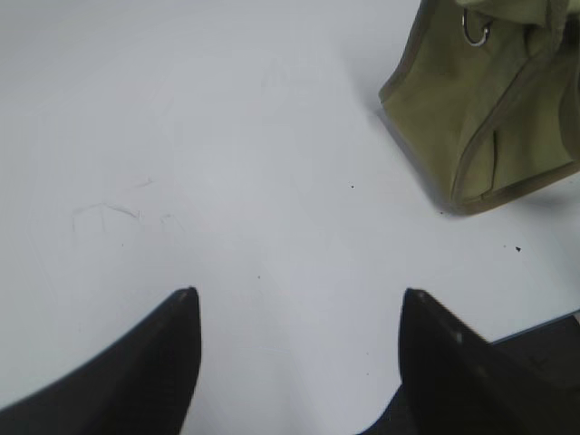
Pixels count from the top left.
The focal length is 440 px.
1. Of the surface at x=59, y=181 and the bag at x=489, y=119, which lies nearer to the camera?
That's the bag at x=489, y=119.
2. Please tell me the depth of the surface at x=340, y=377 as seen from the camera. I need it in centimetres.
Roughly 32.2 centimetres.
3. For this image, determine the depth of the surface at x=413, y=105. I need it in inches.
Around 16.2 inches.
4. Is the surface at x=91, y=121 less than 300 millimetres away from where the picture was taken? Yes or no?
no
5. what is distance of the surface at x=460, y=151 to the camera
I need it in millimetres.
Approximately 351 millimetres.
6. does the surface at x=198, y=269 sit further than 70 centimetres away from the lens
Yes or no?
no
